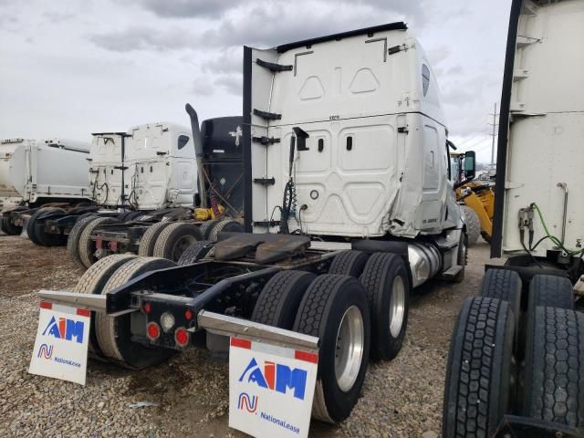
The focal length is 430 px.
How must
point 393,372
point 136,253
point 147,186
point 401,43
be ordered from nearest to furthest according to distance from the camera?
point 393,372
point 401,43
point 136,253
point 147,186

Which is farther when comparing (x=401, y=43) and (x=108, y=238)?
(x=108, y=238)

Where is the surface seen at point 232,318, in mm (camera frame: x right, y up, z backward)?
(-331, -548, -2371)

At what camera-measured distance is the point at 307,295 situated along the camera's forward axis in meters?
2.79

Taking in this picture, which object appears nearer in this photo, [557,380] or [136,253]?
[557,380]

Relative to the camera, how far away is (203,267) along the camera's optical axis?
3885mm

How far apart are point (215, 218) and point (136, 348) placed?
628 centimetres

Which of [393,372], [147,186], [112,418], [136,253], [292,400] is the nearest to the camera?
[292,400]

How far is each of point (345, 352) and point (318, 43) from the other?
386 centimetres

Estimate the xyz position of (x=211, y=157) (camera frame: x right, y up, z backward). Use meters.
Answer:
(-1.71, 1.30, -9.05)

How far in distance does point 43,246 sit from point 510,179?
11.4 meters

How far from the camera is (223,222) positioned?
28.0ft

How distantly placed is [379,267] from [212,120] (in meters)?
5.98

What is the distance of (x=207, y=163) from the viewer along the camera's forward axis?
29.8ft

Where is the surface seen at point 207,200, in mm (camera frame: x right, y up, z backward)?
(-1880, 417, -9539)

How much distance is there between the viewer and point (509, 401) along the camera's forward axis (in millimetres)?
2121

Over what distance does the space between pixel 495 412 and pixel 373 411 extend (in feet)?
3.96

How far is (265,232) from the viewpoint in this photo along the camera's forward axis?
18.6 ft

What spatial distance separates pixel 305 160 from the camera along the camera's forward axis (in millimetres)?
5402

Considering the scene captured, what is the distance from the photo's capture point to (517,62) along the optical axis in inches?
146

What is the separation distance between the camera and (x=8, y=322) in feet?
15.5

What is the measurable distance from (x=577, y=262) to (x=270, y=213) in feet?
11.2

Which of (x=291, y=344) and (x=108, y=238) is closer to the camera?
(x=291, y=344)
